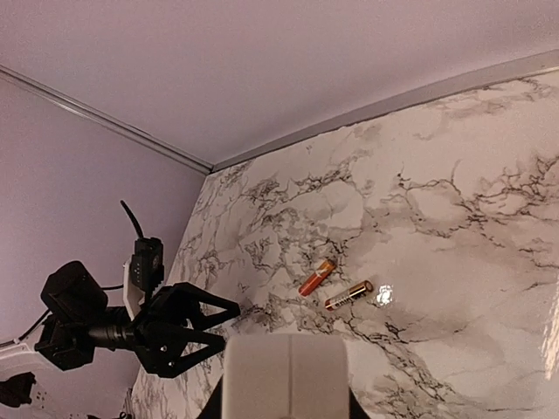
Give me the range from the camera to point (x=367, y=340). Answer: 19.8 cm
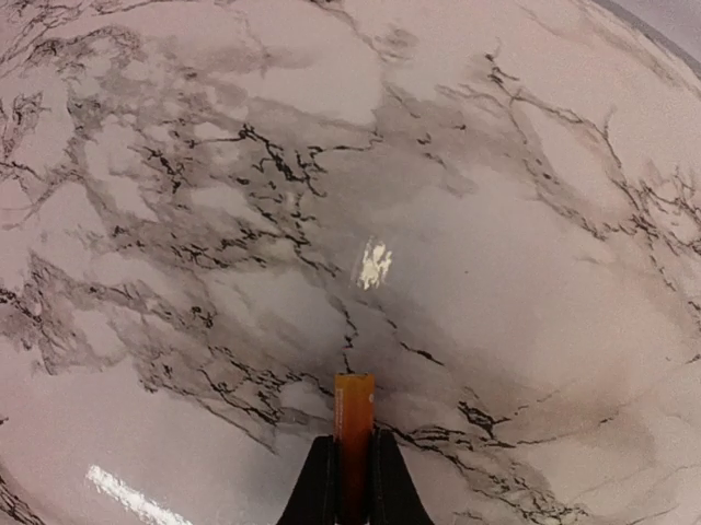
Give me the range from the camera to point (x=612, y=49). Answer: 12.0 cm
